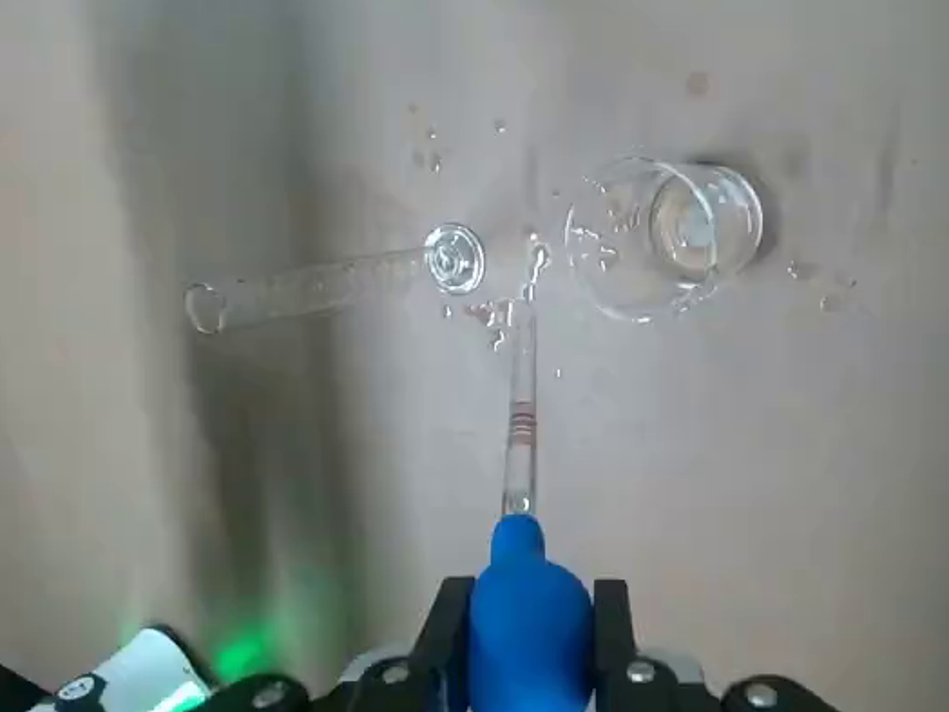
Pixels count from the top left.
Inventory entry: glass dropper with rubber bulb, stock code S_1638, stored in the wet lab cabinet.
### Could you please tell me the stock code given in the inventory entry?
The stock code is S_1638.

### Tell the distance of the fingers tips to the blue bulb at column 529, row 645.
Distance from the claw tips to the blue bulb at column 529, row 645 is estimated at 1.1 inches.

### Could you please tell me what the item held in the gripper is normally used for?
Drawing up and dispensing liquids

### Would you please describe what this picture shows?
A robot gripper holds a pipette by its blue rubber bulb above a pale surface with clear glassware and scattered drops of liquid.

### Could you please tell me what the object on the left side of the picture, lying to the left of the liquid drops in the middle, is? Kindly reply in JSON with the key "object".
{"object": "clear graduated cylinder"}

